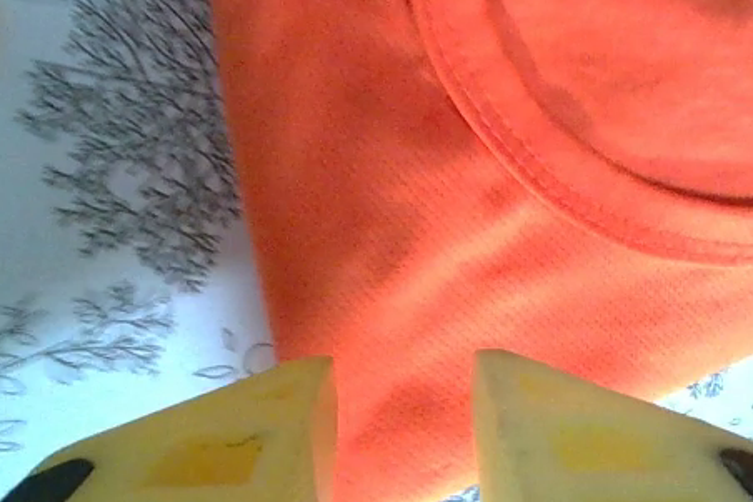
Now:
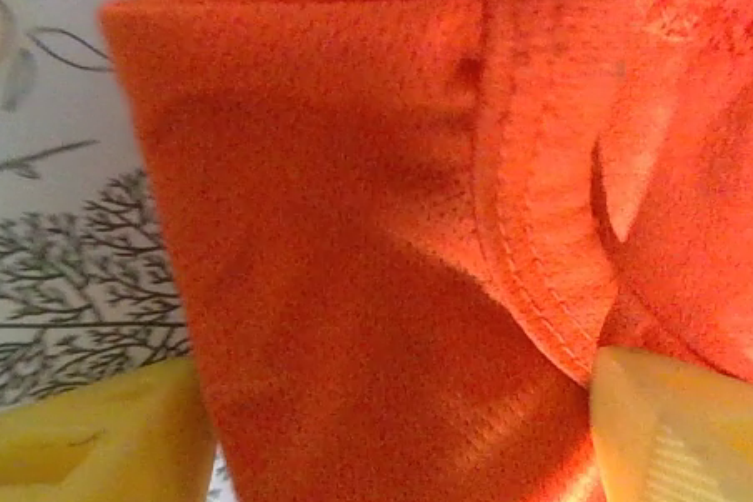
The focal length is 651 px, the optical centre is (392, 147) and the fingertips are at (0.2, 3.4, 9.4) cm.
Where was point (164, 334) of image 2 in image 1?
[187, 98]
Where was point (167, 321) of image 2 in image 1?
[191, 88]
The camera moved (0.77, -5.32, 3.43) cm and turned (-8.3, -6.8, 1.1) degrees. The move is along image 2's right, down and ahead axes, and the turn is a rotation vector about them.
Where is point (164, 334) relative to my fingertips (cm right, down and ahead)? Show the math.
Match in image 1: (187, 98)
Lens distortion: small
With the camera's turn undone = (187, 98) rotated by (8.3, 6.8, -1.1) degrees = (264, 7)
Disparity in y = 7 - 334 = -327 px
Pixels from centre = 7 - 147 = -140 px
Depth = (focal length × move down - pixels from centre × move ahead) / disparity = (651 × (-5.32) - (-140) × 3.43) / (-327) = (-3463.32 - (-480.2)) / (-327) = -2983.12 / (-327) = 9.1 cm
Right of the camera = (x - centre x) × depth / focal length = (164 - 392) × 9.1 / 651 = -3.2 cm
Down from the camera = (y - centre y) × depth / focal length = (334 - 147) × 9.1 / 651 = 2.6 cm
Offset = (right, down, depth) - fingertips = (-3.2, 2.6, 9.1) - (0.2, 3.4, 9.4) = (-3.4, -0.8, -0.3) cm
Between the fingers? maybe
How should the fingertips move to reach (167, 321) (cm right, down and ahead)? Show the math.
Match in image 1: (191, 88)
Lens distortion: small
With the camera's turn undone = (191, 88) rotated by (8.3, 6.8, -1.1) degrees = (268, -3)
Disparity in y = -3 - 321 = -324 px
Pixels from centre = -3 - 147 = -150 px
Depth = (focal length × move down - pixels from centre × move ahead) / disparity = (651 × (-5.32) - (-150) × 3.43) / (-324) = (-3463.32 - (-514.5)) / (-324) = -2948.82 / (-324) = 9.1 cm
Right of the camera = (x - centre x) × depth / focal length = (167 - 392) × 9.1 / 651 = -3.1 cm
Down from the camera = (y - centre y) × depth / focal length = (321 - 147) × 9.1 / 651 = 2.4 cm
Offset = (right, down, depth) - fingertips = (-3.1, 2.4, 9.1) - (0.2, 3.4, 9.4) = (-3.3, -1.0, -0.3) cm
Between the fingers? maybe
